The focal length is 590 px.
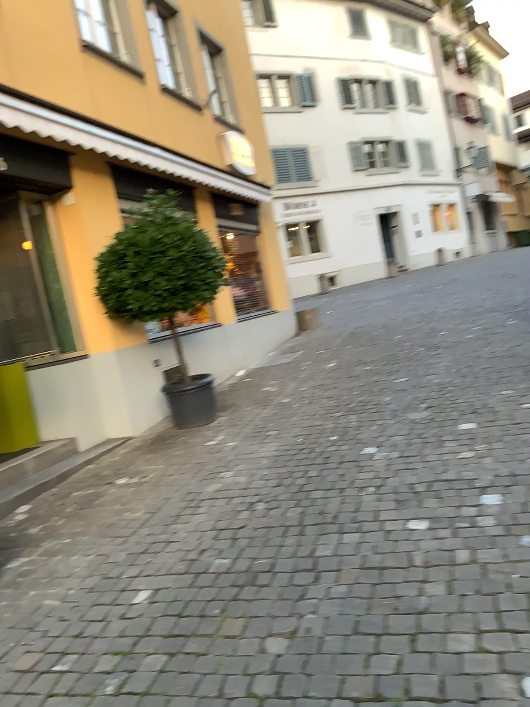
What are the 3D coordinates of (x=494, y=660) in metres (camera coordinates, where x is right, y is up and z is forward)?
(0.74, -1.01, 1.90)

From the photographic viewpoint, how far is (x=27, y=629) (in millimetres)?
2676

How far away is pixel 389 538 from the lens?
9.20 ft

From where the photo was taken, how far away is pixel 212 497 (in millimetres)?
3844

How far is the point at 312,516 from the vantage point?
323 cm

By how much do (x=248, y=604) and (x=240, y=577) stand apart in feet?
0.80

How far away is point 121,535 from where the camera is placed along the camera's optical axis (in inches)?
138

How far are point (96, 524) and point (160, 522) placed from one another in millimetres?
456

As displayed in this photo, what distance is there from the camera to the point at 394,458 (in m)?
3.85

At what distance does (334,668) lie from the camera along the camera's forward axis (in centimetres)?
202

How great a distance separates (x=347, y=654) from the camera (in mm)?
2066

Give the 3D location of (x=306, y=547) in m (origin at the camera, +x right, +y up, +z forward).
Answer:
(0.21, -0.99, 2.89)

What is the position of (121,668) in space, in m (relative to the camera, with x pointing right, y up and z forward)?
(-0.54, -1.23, 2.25)

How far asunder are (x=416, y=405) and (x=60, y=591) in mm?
3100

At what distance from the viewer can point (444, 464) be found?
3.57m
